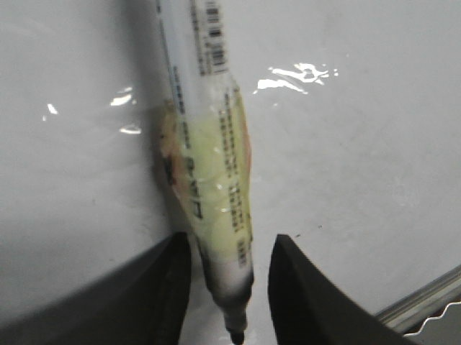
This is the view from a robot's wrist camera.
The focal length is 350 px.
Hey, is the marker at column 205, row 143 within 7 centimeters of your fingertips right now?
yes
